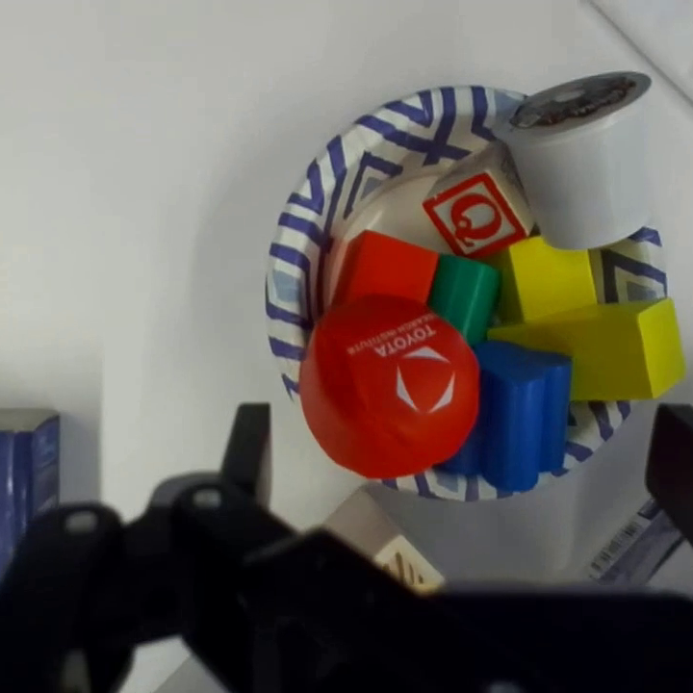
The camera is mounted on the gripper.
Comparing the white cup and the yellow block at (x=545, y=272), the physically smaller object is the yellow block.
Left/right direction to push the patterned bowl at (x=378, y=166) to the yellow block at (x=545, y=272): right.
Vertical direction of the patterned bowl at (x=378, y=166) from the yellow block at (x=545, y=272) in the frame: up
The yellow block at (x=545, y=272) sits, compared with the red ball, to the right in the photo.
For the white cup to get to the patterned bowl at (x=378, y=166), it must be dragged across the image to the left.
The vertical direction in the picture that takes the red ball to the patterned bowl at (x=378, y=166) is up.
